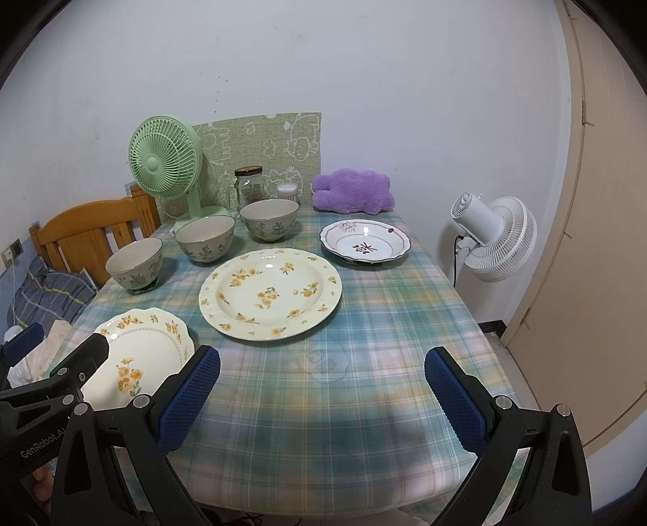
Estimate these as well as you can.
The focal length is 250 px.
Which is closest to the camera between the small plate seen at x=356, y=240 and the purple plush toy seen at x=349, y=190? The small plate.
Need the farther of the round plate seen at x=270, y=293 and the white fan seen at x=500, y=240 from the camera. The white fan.
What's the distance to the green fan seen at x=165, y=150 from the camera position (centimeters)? 40.8 centimeters.
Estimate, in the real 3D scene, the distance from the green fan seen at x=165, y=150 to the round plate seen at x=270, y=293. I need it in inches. 15.5 inches.
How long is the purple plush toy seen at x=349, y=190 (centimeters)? 21.3 centimeters.
